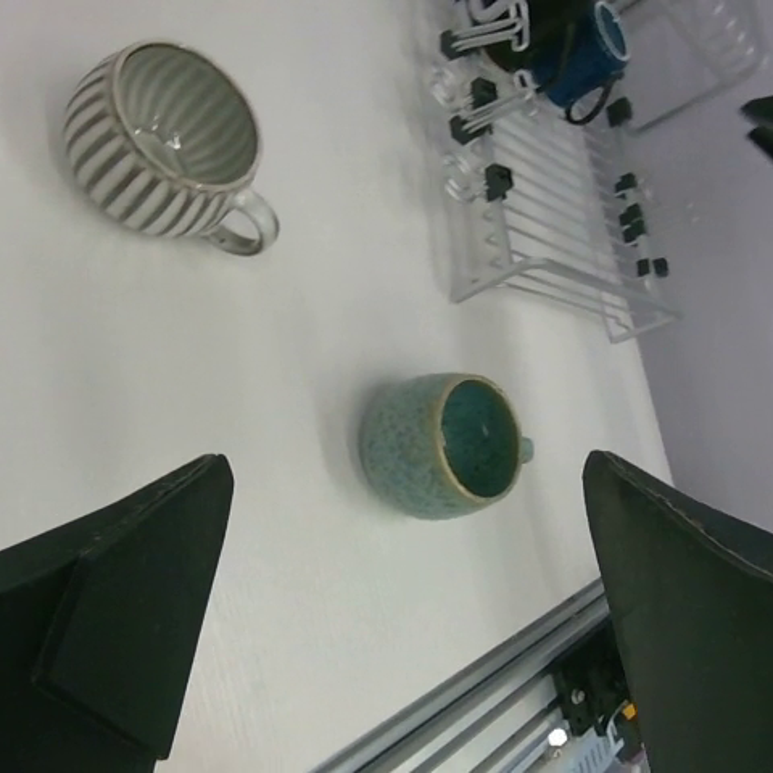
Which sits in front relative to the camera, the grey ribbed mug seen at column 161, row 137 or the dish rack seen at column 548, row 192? The grey ribbed mug.
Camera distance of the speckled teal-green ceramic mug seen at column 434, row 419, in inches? 16.2 in.
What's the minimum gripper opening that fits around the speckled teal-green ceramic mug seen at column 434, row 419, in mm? 120 mm.
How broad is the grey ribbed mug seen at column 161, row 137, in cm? 10.4 cm.
